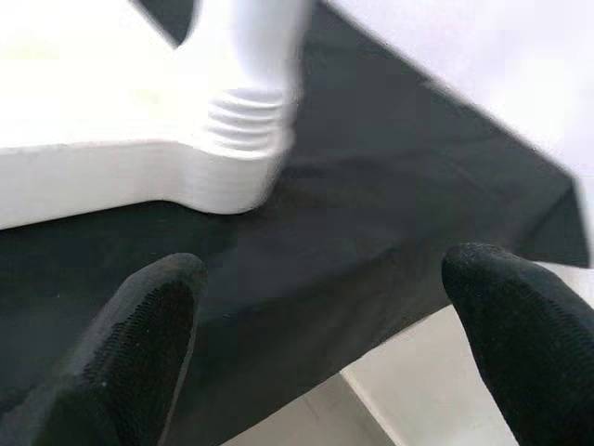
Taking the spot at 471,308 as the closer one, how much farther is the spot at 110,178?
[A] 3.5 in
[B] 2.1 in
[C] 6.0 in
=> A
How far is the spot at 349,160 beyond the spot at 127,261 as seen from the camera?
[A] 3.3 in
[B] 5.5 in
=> B
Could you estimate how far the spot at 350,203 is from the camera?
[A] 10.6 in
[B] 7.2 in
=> A
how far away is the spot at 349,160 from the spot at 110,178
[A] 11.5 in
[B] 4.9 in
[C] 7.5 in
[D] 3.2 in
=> C
